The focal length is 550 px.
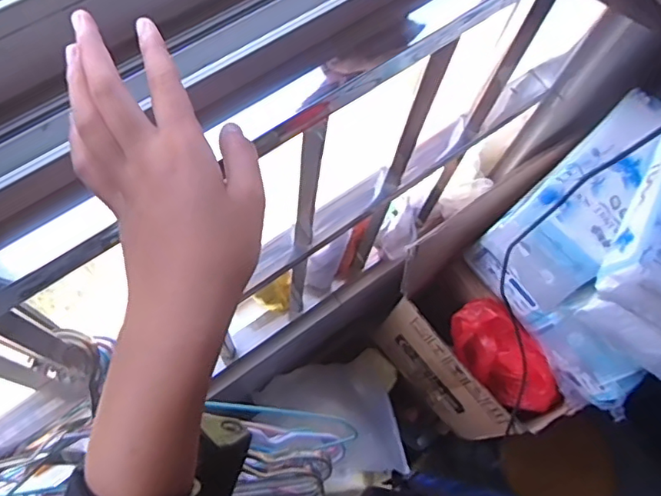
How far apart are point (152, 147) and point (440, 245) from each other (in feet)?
2.04

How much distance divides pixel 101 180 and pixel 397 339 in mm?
839

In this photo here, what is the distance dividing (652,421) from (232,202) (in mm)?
1348

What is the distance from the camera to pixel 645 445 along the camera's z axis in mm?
1313

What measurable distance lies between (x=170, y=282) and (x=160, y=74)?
0.10m

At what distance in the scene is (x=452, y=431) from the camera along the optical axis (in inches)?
42.60

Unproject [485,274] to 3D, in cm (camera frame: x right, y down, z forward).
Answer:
(24.1, 4.2, 88.2)

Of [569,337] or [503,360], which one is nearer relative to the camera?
[569,337]

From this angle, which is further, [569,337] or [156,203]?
[569,337]

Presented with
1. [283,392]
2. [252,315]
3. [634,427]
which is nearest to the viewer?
[252,315]

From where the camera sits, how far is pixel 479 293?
3.024 ft

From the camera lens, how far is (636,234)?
2.093ft

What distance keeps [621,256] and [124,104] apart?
58.3 centimetres

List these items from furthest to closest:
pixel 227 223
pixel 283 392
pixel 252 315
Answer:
pixel 283 392, pixel 252 315, pixel 227 223

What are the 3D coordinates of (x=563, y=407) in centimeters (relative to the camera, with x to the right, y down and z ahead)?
(35.1, 24.2, 85.9)

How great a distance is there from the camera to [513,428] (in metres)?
0.86

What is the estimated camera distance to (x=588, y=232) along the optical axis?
0.69 m

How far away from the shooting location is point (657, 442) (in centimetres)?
129.5

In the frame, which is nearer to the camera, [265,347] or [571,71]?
[571,71]

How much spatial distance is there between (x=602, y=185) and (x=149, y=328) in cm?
63.7

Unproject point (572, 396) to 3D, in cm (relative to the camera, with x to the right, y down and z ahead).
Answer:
(36.4, 22.4, 85.5)

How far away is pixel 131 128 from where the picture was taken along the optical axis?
255 millimetres

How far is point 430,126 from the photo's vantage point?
3.245ft
